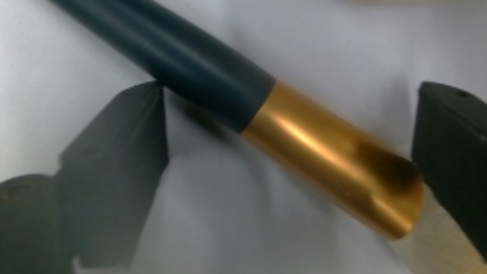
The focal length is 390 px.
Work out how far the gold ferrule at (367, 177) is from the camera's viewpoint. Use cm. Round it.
Approx. 8 centimetres
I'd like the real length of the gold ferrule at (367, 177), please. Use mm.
Approx. 42 millimetres
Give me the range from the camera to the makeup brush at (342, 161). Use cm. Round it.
Approx. 8 centimetres
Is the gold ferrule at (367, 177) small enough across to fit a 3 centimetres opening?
Yes
